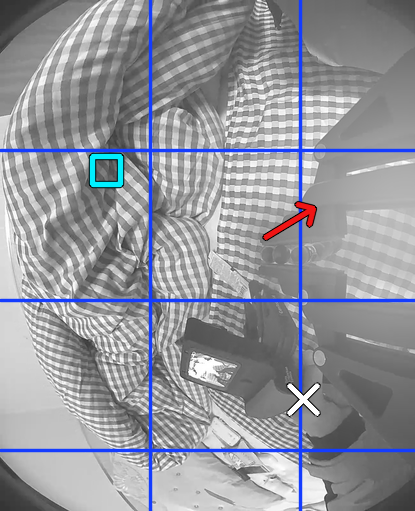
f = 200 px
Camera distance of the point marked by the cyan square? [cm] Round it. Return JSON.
{"estimate_cm": 21}
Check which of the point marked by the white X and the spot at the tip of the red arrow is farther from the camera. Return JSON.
{"estimate": "point marked by the white X"}
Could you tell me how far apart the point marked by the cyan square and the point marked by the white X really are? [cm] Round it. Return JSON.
{"estimate_cm": 33}
